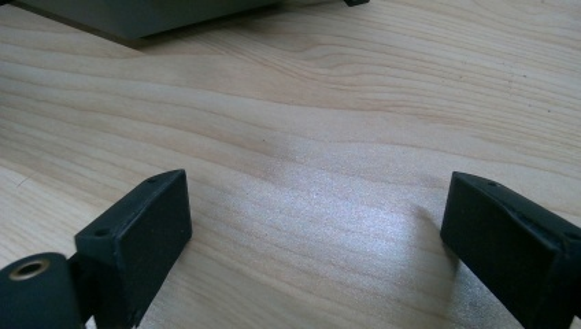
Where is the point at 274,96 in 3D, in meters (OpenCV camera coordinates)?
(-0.005, -0.022, 0.096)

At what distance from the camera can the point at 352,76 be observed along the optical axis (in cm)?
10.1

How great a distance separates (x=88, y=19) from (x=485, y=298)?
140mm

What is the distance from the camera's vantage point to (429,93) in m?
0.098

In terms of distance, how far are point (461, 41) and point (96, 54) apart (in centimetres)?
13.2

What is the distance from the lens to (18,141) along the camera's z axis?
0.281ft

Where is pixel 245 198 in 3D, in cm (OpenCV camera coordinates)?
(-1.2, 0.9, 7.9)

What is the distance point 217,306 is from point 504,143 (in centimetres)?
9.3

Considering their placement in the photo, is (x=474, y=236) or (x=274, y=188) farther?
(x=274, y=188)

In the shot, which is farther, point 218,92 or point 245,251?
point 218,92

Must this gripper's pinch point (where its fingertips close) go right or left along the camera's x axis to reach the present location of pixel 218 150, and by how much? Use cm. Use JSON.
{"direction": "left", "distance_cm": 2.9}

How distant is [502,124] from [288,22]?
8.2 cm

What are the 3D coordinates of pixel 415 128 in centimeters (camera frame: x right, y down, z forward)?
(3.9, -1.1, 9.1)

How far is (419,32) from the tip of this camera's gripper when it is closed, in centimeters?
7.0

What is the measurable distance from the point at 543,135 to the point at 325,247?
77 millimetres

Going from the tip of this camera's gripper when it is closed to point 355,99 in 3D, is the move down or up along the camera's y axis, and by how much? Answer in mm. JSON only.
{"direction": "up", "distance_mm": 28}

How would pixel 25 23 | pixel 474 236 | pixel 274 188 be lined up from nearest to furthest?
pixel 474 236, pixel 274 188, pixel 25 23

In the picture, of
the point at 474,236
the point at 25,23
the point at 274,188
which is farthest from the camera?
the point at 25,23

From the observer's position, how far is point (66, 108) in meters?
0.092

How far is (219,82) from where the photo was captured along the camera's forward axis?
0.098 m

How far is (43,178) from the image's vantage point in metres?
0.080

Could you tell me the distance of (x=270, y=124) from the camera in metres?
0.091

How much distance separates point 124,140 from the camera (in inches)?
3.41

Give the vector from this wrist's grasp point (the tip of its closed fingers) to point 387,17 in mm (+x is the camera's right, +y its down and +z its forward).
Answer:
(29, -65, 4)

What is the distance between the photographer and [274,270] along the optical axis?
7.0 centimetres

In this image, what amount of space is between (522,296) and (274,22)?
0.359 feet

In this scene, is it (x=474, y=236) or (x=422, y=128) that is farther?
(x=422, y=128)
